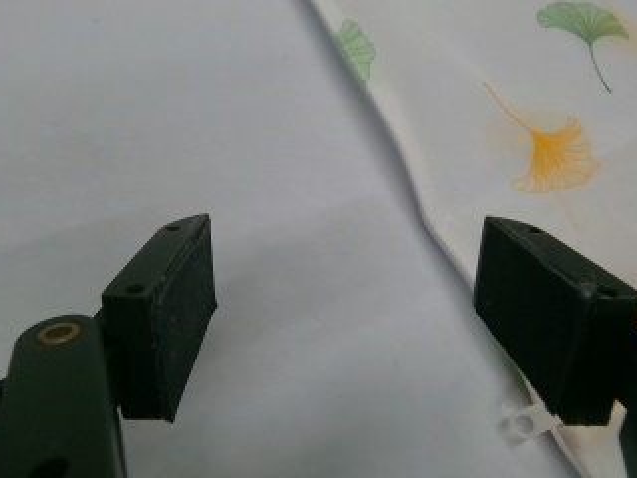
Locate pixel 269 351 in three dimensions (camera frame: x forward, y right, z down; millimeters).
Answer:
(130, -15, 34)

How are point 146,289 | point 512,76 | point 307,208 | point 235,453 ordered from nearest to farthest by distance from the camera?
point 146,289 < point 235,453 < point 307,208 < point 512,76

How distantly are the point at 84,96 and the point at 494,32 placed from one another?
191 millimetres

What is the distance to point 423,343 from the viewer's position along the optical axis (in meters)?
0.144

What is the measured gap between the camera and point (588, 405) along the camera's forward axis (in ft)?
0.246

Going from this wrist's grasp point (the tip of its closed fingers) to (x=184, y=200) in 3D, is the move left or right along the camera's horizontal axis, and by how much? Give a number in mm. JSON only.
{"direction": "left", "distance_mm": 50}

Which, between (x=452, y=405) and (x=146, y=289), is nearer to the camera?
(x=146, y=289)

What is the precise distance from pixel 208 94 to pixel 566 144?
16.0 centimetres

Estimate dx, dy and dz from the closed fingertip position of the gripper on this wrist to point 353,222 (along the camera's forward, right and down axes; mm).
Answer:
(41, 6, -12)

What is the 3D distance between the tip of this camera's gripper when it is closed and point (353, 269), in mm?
35

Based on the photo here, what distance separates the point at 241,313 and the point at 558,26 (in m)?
0.229

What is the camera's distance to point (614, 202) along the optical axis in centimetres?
19.3

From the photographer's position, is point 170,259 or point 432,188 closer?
point 170,259

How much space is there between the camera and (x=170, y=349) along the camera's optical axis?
0.246ft

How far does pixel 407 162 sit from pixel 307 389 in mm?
94

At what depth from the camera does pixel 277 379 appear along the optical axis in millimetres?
127

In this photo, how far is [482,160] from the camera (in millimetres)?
182

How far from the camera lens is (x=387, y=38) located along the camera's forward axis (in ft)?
0.637

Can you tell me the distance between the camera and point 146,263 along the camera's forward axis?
0.078m

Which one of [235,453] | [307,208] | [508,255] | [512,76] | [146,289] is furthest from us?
[512,76]

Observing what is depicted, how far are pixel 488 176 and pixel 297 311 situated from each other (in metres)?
0.100

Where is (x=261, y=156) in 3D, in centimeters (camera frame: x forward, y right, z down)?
(15.4, -2.1, -3.0)

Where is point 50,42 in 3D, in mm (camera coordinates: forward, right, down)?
(151, -97, -71)

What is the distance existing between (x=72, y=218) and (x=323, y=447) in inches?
4.01

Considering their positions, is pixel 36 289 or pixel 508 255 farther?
pixel 36 289

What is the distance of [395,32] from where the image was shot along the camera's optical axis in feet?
0.646

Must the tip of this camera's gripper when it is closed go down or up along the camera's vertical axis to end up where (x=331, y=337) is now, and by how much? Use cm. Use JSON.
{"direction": "down", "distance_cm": 2.5}
